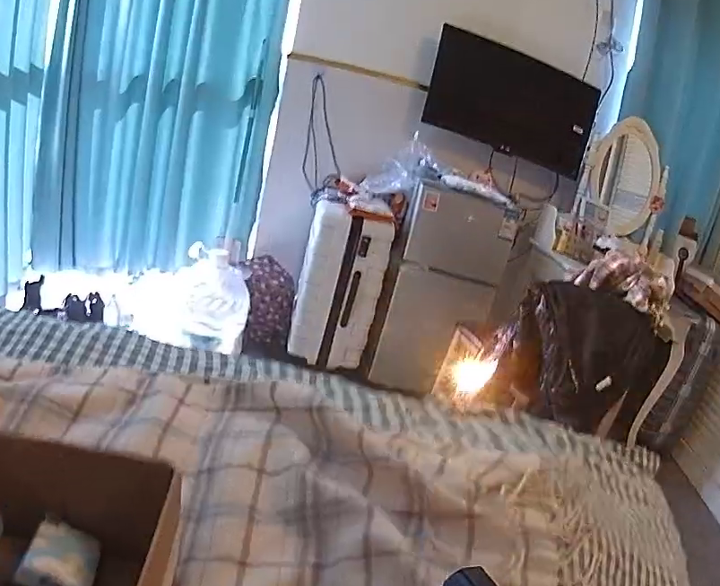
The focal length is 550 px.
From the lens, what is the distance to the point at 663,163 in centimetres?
223.4

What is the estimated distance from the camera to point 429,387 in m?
2.16

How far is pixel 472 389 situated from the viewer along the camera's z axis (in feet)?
4.47

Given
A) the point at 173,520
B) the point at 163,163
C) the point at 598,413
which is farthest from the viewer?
the point at 163,163

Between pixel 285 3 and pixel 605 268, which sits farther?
pixel 285 3

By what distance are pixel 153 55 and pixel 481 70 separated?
129.9cm

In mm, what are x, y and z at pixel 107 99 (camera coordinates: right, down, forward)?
(-999, -869, 2078)

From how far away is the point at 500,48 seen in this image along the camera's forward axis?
204.2 cm

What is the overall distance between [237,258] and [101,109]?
2.880 feet

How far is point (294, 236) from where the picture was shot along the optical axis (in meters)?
2.30

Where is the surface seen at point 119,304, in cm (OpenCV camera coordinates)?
(-94.0, 2.7, 204.4)

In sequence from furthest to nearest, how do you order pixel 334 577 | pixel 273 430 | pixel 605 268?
pixel 605 268 > pixel 273 430 > pixel 334 577

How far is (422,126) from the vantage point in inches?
86.03

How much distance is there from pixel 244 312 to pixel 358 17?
1270 millimetres

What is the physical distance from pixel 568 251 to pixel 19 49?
2195 millimetres

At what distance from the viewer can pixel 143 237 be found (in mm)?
2302

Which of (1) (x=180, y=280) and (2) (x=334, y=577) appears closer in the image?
(2) (x=334, y=577)

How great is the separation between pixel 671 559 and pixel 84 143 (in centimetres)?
240.5

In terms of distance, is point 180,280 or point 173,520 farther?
point 180,280

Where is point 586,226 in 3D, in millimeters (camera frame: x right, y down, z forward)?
(973, -314, 2216)

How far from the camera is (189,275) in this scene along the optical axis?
5.665ft

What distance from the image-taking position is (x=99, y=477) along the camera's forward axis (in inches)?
13.02

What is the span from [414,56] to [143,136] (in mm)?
1159
